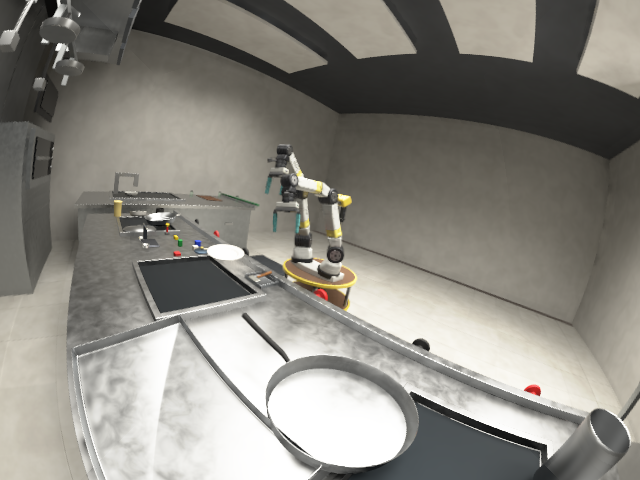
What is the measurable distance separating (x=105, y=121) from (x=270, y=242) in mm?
4600

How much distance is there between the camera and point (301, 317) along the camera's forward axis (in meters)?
1.066

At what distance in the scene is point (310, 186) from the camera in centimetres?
132.8

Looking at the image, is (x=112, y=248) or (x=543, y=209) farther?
(x=543, y=209)

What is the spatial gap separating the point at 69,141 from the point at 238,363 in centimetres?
498.5

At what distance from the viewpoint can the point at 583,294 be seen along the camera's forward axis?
324.2cm

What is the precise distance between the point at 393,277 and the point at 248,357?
4.599 m

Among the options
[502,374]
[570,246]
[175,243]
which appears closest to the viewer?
[175,243]

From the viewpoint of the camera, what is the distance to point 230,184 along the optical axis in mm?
5453

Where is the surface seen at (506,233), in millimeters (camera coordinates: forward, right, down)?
(4675, 4531, -158)

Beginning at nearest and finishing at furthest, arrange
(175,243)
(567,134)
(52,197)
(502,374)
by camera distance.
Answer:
(175,243)
(502,374)
(52,197)
(567,134)

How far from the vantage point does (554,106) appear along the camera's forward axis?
8.089ft

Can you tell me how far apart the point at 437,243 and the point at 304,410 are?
6.212m

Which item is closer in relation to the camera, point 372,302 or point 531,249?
point 372,302

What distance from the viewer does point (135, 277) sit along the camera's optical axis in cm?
99.3

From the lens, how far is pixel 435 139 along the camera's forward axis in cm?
566.6

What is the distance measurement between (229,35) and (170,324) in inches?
179.72

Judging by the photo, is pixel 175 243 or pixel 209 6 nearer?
pixel 175 243

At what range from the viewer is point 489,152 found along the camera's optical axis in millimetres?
4777

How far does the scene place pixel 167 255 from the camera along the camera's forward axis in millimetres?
1372

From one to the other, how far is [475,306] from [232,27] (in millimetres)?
6679

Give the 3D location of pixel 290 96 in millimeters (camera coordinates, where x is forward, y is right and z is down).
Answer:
(5881, -818, -3979)

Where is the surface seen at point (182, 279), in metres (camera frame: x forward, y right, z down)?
(1.117, -0.719, 0.207)
